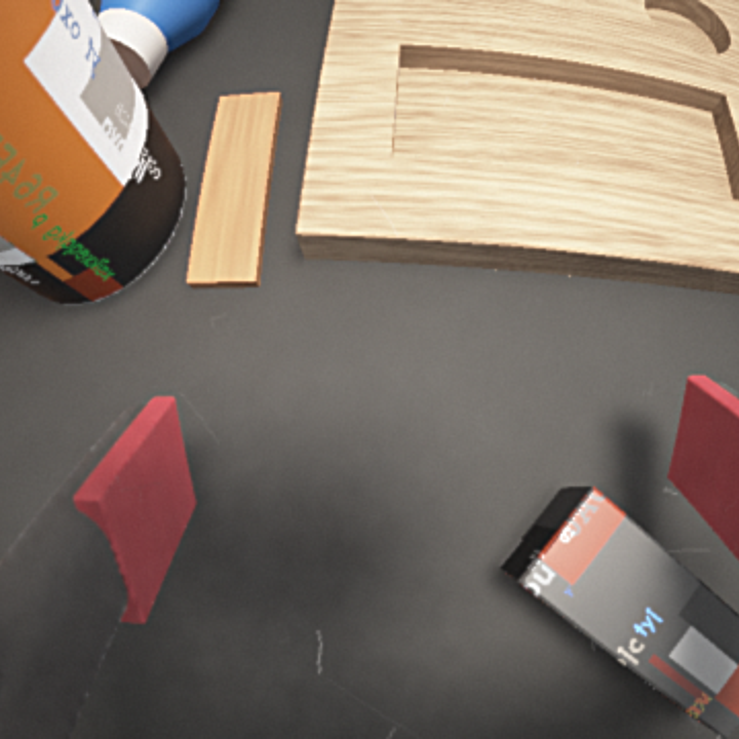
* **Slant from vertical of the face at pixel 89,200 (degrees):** 0
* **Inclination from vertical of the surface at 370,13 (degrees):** 90
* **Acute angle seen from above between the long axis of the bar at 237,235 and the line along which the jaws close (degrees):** 87
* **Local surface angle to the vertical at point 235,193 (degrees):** 90
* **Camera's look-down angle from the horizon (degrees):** 77
